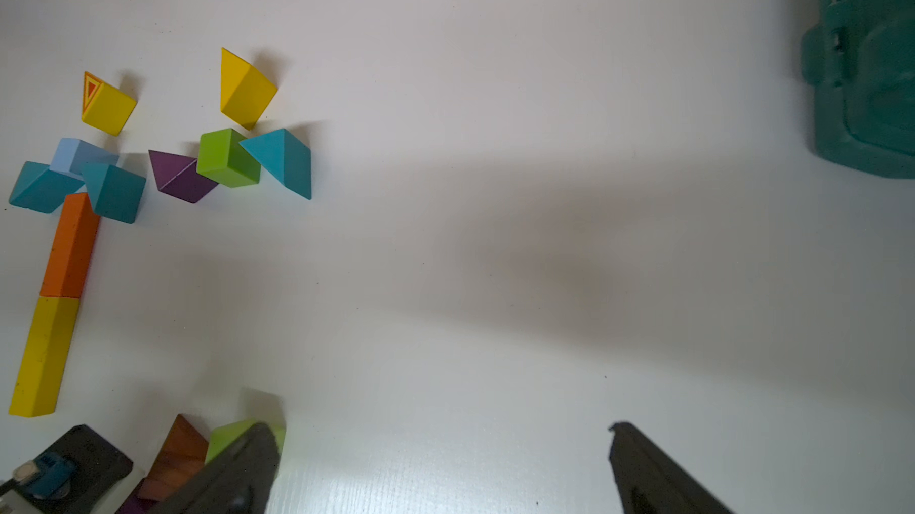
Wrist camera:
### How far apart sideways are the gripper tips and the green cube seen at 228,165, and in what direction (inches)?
5.9 inches left.

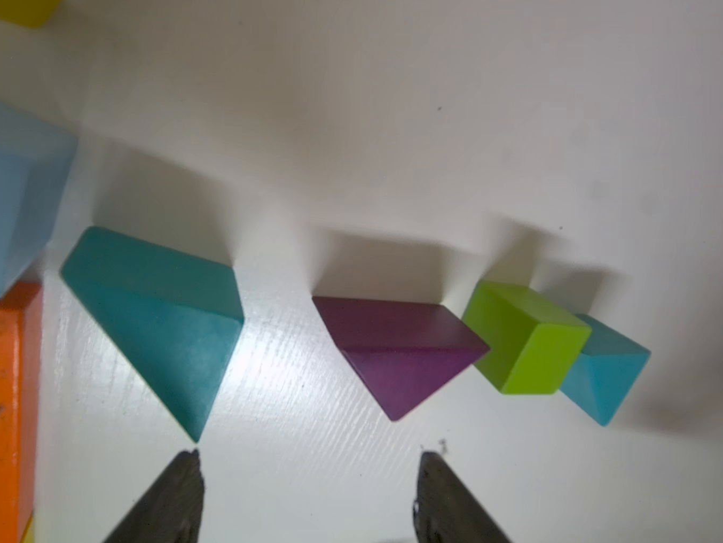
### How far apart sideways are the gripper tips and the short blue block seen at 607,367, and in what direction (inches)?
4.9 inches right.

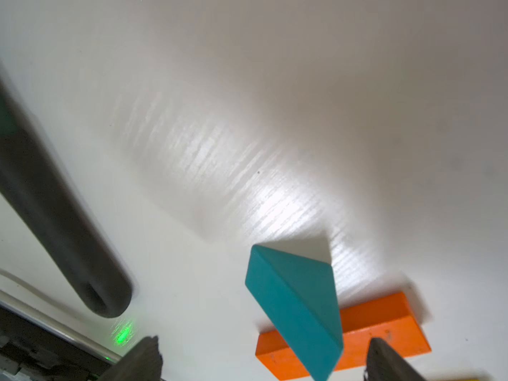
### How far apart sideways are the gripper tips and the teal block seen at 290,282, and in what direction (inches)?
0.5 inches right.

